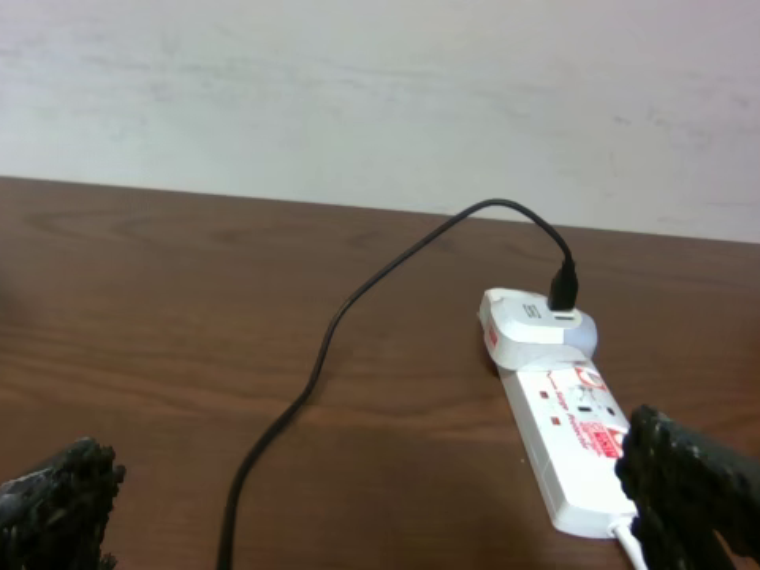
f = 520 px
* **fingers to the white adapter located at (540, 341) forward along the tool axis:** 21.6 cm
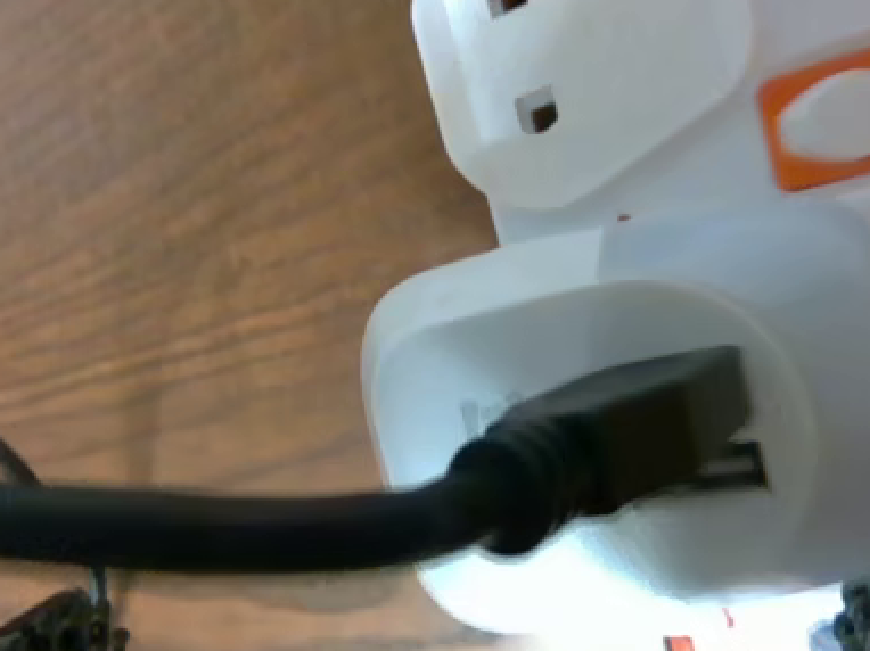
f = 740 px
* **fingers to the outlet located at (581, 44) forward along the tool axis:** 4.5 cm
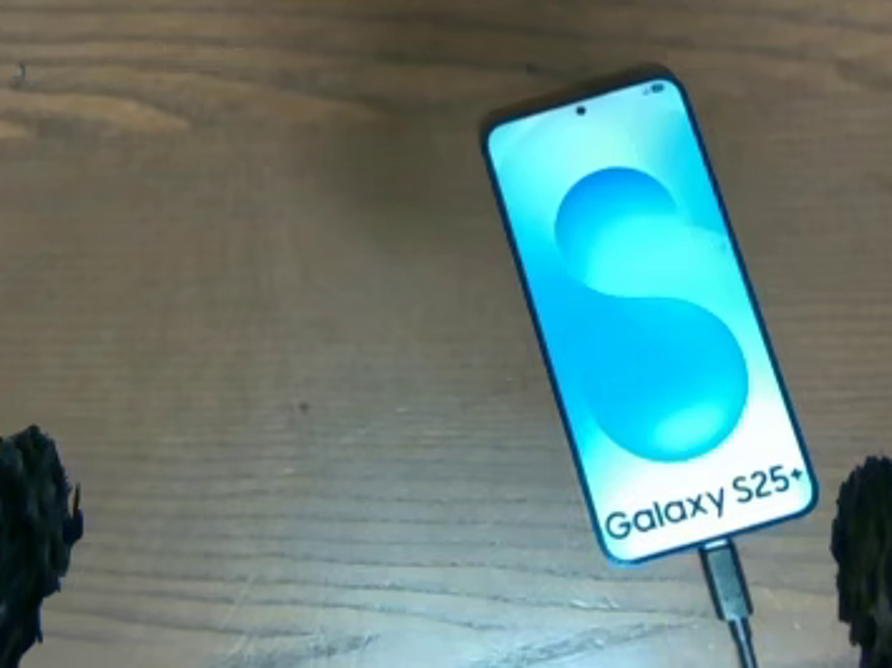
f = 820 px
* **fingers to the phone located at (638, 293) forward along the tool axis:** 17.2 cm
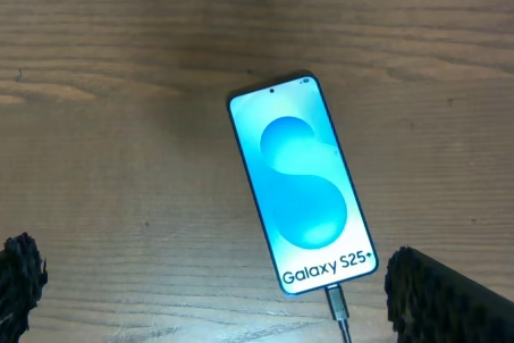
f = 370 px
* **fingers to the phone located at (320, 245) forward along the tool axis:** 14.0 cm
